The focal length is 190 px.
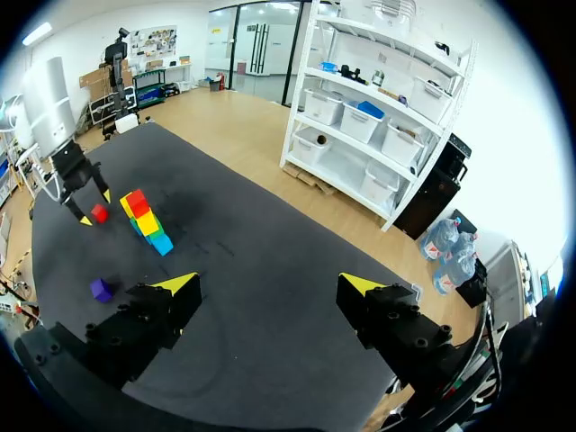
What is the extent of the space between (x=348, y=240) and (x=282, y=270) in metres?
1.072

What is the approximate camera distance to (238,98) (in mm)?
3006

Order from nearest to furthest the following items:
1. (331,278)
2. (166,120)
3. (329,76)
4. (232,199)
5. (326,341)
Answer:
(326,341) → (331,278) → (232,199) → (329,76) → (166,120)

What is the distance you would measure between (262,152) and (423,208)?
62.59 inches

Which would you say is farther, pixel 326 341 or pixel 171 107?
pixel 171 107

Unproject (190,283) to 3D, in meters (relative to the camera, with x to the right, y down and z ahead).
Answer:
(-0.050, 0.042, 0.097)

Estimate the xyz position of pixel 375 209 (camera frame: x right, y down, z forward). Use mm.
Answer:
(785, -5, 1356)

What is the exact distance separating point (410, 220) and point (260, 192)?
1451 millimetres

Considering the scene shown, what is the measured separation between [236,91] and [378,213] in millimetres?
3564

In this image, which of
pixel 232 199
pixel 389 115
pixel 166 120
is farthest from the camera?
pixel 166 120

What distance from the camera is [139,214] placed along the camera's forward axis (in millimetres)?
246

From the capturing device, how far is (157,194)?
40.3cm

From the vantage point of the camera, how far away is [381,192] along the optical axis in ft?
4.244

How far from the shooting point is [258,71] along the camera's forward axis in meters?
2.802

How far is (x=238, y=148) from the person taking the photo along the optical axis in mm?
1857

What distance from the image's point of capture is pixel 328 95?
3.947 ft

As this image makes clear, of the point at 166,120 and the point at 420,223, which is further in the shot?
the point at 166,120

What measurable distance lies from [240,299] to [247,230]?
140mm

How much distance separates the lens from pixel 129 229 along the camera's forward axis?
1.064 feet

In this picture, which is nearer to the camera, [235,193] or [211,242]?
[211,242]

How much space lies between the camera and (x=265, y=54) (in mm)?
2544

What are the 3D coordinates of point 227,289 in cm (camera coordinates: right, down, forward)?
(-8.1, 13.2, 29.0)

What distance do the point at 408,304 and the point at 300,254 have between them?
298mm
